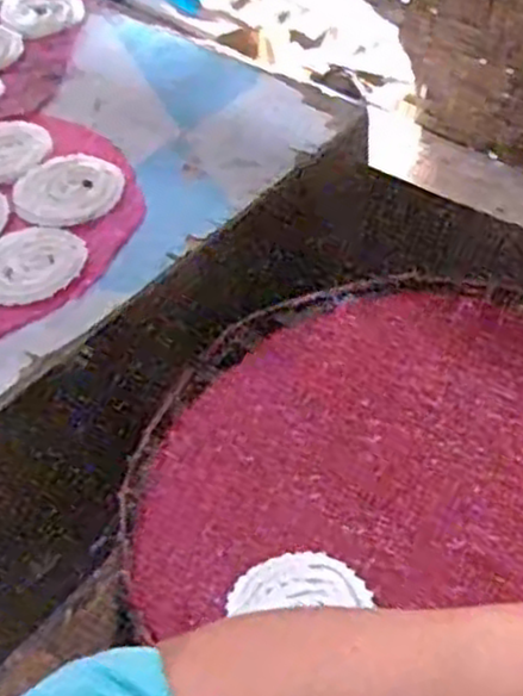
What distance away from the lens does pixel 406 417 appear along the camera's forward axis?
586 mm

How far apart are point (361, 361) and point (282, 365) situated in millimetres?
55

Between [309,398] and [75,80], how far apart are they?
0.423 metres

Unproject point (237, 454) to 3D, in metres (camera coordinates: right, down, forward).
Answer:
(-0.013, 0.067, 0.567)

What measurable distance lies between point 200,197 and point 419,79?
1.422 ft

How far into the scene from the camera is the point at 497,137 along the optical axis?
3.245ft

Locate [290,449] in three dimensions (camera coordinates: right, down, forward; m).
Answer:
(0.020, 0.065, 0.571)

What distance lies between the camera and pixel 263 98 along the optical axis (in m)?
0.799

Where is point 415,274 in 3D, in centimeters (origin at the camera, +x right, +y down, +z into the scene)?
(11.7, -5.5, 65.9)

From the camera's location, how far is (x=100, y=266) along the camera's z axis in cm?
65.5

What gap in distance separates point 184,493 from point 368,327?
18.3cm

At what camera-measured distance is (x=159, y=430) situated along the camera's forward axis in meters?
0.580

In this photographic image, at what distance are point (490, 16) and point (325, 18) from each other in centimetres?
30.8

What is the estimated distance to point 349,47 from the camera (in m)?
1.129

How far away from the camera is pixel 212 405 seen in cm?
59.1

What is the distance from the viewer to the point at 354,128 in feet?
2.568

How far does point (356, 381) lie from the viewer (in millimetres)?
602
